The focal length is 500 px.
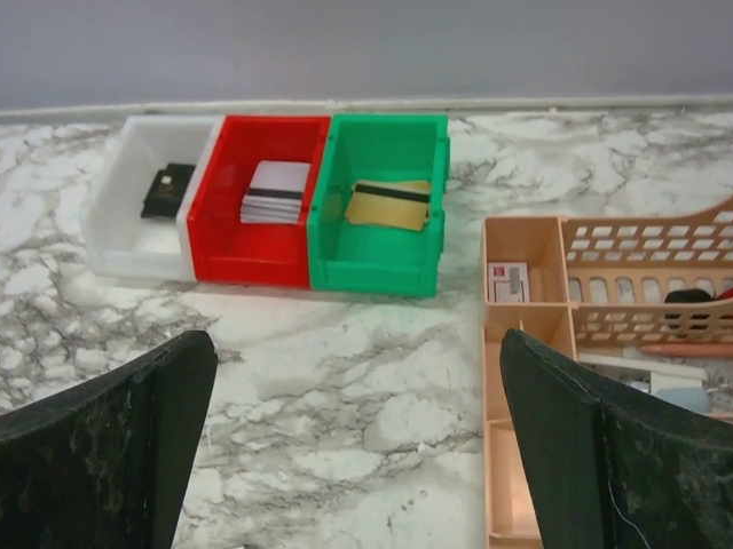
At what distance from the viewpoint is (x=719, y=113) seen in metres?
0.552

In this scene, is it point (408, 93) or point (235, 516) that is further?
point (408, 93)

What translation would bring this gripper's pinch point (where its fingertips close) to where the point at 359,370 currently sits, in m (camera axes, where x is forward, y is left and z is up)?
(0.315, 0.004, -0.070)

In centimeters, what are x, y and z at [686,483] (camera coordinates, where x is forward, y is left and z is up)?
(5.9, -3.9, -2.5)

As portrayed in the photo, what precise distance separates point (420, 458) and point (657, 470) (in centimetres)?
37.7

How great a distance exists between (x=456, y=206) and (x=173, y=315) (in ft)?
1.057

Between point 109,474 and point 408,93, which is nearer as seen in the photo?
point 109,474

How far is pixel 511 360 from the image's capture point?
13.6cm

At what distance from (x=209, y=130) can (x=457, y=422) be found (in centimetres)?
40.6

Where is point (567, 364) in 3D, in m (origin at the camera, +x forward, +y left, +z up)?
(0.108, -0.044, -0.020)

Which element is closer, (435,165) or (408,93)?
(435,165)

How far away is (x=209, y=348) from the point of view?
5.69 inches

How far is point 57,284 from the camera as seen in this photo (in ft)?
1.850

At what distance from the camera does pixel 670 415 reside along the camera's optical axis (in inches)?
3.14

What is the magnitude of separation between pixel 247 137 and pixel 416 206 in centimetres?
20.2

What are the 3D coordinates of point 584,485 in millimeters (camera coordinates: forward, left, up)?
(89, -39, -38)

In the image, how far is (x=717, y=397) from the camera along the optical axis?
1.317 ft

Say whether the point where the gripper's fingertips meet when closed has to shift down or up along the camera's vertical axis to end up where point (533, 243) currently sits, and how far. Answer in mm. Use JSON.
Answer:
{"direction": "up", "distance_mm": 48}

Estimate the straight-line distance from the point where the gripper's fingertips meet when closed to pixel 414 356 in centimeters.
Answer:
32.3

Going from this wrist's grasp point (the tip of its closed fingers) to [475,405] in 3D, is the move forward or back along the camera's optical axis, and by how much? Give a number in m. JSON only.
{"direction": "forward", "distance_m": 0.285}

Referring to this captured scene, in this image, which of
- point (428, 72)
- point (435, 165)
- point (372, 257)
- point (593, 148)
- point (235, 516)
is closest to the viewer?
point (235, 516)

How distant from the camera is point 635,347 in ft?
1.389

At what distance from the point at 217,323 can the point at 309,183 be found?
0.172m

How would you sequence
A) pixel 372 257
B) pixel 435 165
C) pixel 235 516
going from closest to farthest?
pixel 235 516, pixel 435 165, pixel 372 257

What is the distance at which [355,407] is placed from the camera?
17.64 inches

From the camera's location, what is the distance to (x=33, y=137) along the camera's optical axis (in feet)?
2.285

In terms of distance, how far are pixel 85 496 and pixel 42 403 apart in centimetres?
2.0
